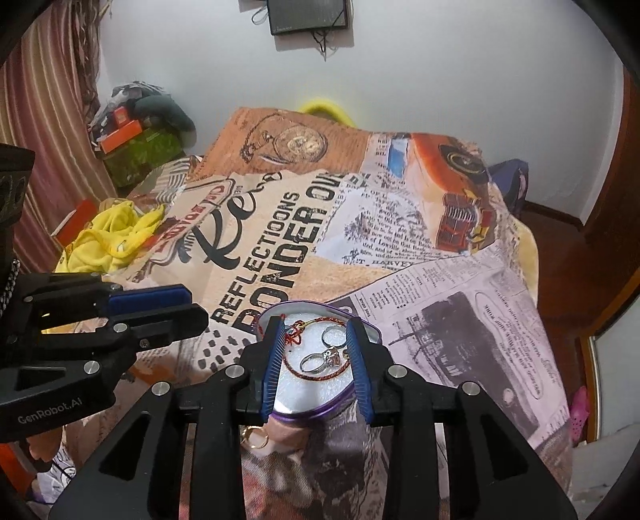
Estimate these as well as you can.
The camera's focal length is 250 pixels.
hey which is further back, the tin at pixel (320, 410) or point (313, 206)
point (313, 206)
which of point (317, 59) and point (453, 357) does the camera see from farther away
point (317, 59)
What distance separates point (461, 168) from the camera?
50.6 centimeters
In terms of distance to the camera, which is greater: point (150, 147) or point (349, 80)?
point (150, 147)
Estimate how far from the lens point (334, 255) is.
28.2 centimeters
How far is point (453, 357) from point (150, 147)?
174.9 centimeters
